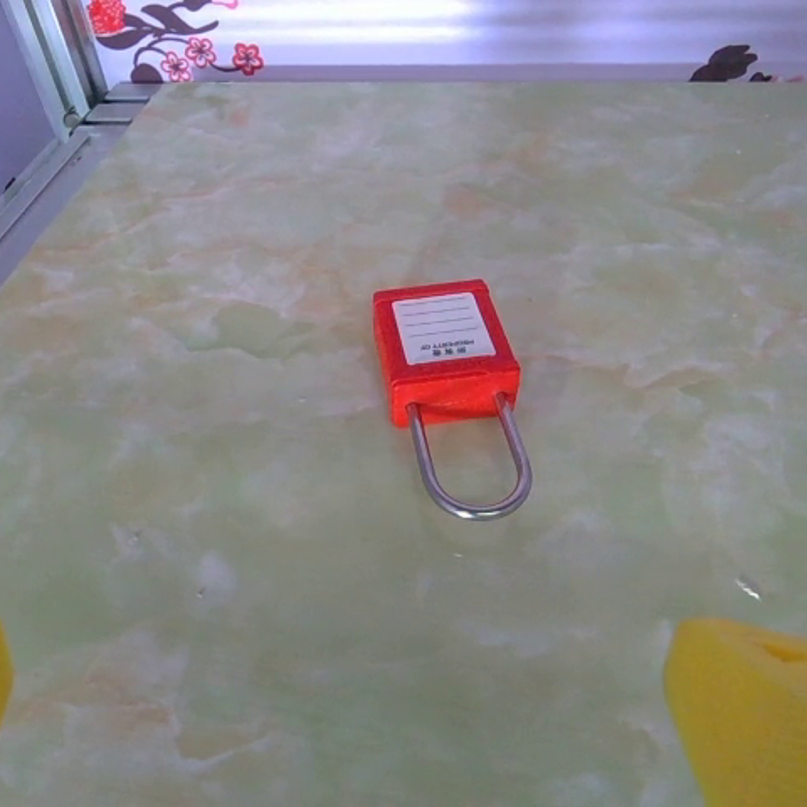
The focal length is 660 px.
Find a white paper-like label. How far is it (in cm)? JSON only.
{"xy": [441, 328], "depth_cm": 20.9}
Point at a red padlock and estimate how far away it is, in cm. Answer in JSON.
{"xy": [449, 365], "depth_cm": 19.8}
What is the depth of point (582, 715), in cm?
14.9
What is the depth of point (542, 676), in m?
0.16
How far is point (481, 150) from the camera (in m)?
0.32
